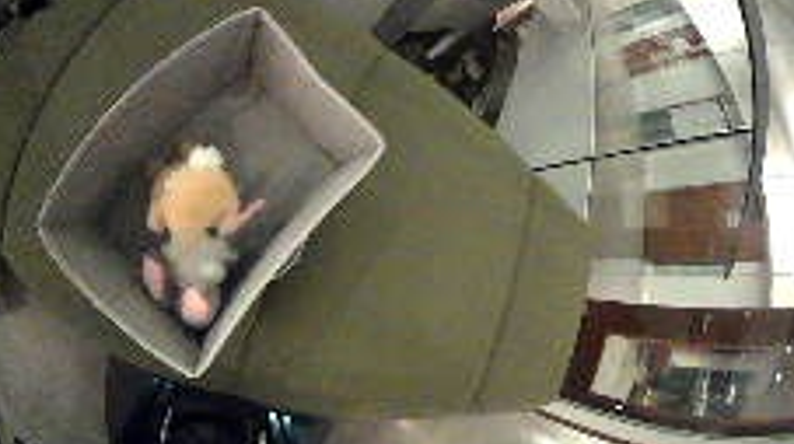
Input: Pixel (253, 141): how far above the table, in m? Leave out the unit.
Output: 0.020
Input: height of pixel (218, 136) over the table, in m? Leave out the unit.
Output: 0.021
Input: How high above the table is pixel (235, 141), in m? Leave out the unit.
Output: 0.020
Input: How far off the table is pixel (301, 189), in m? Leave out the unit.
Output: 0.016
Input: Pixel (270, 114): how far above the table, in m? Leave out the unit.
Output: 0.021
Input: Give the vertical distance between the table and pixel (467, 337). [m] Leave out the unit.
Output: 0.000
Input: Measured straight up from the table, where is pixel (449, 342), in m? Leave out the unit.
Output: 0.000
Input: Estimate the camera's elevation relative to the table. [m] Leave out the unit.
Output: 0.433
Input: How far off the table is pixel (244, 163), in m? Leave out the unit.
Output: 0.019
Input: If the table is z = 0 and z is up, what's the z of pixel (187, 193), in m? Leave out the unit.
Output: 0.156
